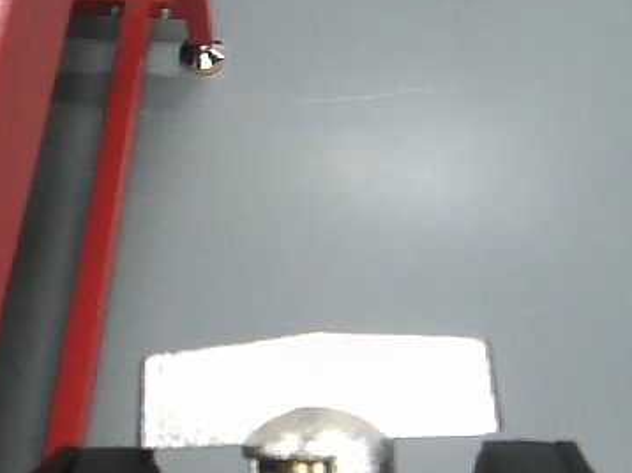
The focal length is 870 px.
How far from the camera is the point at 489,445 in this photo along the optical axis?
12.4cm

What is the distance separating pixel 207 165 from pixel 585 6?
2.288 feet

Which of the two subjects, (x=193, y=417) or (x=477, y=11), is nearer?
(x=193, y=417)

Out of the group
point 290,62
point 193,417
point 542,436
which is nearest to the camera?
point 193,417

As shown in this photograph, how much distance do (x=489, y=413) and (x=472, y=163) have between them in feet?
3.981

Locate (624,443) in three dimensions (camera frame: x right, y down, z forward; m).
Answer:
(0.427, 0.288, 1.216)

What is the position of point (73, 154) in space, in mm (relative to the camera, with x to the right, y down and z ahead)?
(-405, -137, 1452)

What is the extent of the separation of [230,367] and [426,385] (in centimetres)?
3.9

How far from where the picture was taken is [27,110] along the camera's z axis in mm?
561

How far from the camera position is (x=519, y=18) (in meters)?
1.492

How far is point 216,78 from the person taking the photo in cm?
149.6

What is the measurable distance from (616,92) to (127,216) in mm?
803

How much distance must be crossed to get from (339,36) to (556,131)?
1.298 ft

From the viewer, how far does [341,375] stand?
0.166m

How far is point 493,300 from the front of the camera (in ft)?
4.085

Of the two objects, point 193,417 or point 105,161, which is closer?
point 193,417

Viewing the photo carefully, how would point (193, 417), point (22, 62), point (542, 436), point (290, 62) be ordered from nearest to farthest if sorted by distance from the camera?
point (193, 417) < point (22, 62) < point (542, 436) < point (290, 62)

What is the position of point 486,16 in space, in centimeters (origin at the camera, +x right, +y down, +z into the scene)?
(28.9, -37.3, 149.6)

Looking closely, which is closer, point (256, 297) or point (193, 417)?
point (193, 417)

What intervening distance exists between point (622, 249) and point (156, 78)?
2.650ft

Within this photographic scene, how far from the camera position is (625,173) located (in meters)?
1.330

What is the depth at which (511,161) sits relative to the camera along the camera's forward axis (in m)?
1.344

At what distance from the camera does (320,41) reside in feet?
4.858
